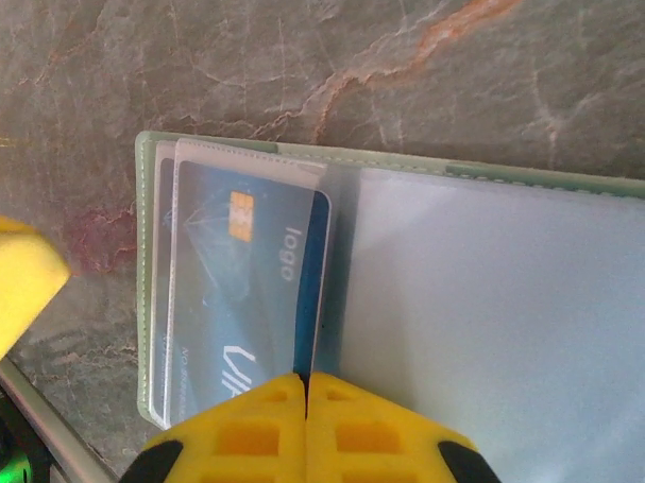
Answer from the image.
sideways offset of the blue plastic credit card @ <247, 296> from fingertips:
Left 1.7 centimetres
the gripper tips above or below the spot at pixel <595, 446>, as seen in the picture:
Above
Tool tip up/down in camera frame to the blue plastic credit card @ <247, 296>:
Up
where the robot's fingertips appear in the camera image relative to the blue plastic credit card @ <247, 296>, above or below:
Below
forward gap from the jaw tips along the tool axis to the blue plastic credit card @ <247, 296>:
2.2 centimetres
